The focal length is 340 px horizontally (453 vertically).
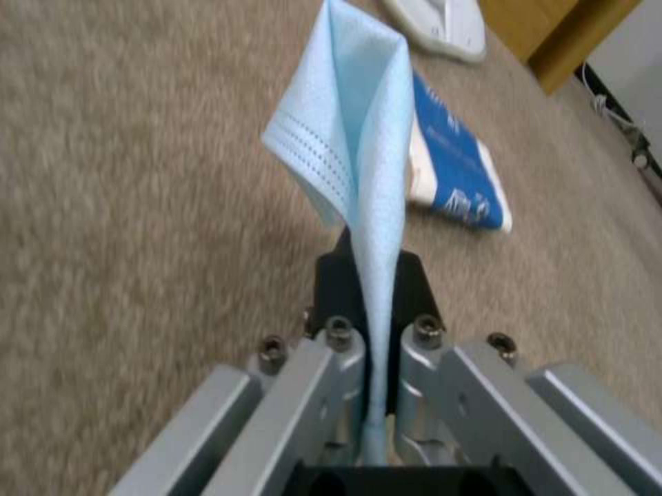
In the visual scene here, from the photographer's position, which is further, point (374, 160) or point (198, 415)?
point (374, 160)

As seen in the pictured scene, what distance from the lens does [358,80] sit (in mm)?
117

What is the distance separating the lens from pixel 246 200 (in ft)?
0.517

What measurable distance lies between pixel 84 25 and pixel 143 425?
5.22 inches

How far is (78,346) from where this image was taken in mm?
101

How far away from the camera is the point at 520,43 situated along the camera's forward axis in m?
0.694

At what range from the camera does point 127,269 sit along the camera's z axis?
0.117 m

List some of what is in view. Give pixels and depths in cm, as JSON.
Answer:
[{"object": "pale blue tissue", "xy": [352, 138], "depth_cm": 12.2}]

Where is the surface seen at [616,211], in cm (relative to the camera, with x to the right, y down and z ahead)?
(57.6, -5.7, 65.4)

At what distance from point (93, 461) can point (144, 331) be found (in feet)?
0.102

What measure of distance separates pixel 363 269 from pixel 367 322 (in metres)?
0.013

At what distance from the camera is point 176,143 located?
5.84 inches

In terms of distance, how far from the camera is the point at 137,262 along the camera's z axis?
4.72 inches

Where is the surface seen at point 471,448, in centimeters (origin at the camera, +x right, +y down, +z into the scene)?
(3.3, 3.5, 7.7)

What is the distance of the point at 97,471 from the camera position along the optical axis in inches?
3.65

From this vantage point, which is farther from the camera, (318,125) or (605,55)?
(605,55)

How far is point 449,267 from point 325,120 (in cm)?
14.9

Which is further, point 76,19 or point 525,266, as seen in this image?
point 525,266
